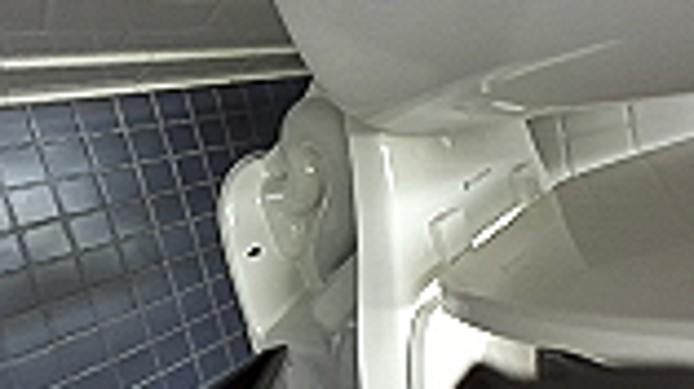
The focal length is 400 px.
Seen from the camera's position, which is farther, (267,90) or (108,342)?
(267,90)

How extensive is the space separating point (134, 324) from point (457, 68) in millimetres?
585

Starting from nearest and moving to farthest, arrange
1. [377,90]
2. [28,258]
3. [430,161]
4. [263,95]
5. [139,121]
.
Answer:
[377,90]
[430,161]
[28,258]
[139,121]
[263,95]

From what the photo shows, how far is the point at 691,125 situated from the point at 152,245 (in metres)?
0.738

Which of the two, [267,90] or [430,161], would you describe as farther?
[267,90]

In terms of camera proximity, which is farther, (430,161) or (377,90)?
(430,161)

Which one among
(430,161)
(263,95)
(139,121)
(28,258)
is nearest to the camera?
(430,161)

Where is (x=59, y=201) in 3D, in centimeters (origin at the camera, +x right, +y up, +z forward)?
(-39.8, -0.9, 54.3)

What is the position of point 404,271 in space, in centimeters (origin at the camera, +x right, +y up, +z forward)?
(4.5, -6.0, 30.7)

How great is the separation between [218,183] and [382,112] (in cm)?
47.7

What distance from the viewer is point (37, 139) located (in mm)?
536

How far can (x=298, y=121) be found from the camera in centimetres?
52.9

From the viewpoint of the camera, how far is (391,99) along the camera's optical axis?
26.7cm

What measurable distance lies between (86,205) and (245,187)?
8.87 inches

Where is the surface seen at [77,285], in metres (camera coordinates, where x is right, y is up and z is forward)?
(-0.377, -0.127, 0.543)

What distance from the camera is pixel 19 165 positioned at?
520 mm

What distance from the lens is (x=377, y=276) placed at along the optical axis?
0.310 m

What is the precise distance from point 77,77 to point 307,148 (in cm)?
31.9

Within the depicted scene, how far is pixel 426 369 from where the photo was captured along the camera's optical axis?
0.988 ft

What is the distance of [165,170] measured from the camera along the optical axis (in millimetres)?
637

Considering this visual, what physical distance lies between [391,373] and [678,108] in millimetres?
462

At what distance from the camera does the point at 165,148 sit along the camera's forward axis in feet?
2.103

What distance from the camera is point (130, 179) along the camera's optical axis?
1.977ft
